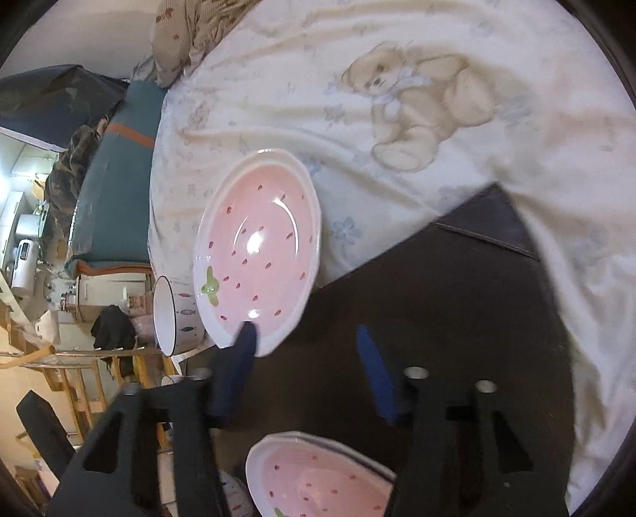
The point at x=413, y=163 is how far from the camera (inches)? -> 5.6 in
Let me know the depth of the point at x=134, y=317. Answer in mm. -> 1787 mm
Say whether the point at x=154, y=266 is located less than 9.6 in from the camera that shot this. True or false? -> false
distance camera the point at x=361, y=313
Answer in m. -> 0.163 m
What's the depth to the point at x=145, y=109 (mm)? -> 617 mm
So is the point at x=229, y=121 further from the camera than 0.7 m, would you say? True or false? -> false
